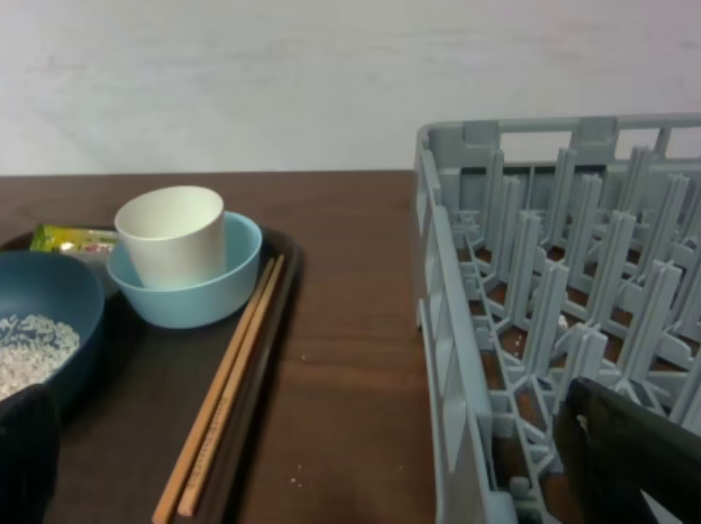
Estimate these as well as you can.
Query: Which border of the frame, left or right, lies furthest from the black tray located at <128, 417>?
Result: Right.
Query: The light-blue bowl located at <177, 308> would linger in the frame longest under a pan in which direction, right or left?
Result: Left.
